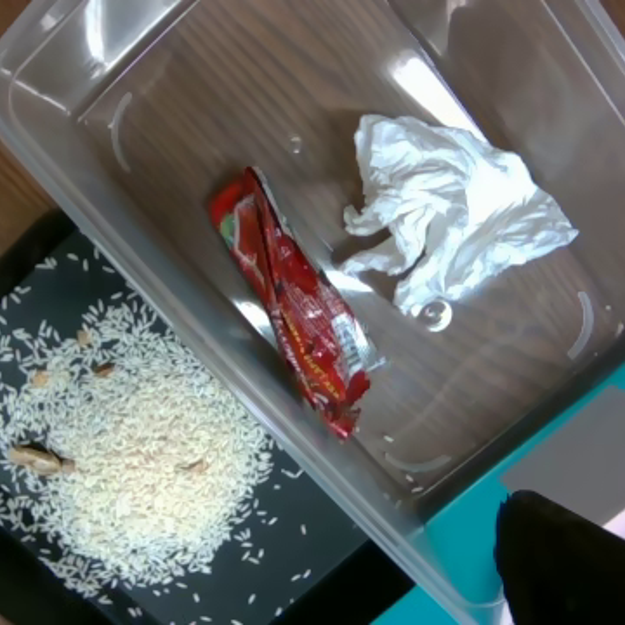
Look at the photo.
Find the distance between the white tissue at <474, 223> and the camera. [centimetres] Depth: 25.9 centimetres.
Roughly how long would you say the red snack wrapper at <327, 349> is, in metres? I make the red snack wrapper at <327, 349> about 0.128 metres.
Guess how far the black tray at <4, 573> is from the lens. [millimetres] Depth: 320 millimetres.
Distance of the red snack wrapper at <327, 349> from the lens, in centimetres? Close to 28.4 centimetres.
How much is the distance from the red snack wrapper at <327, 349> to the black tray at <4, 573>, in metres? Around 0.224 metres.
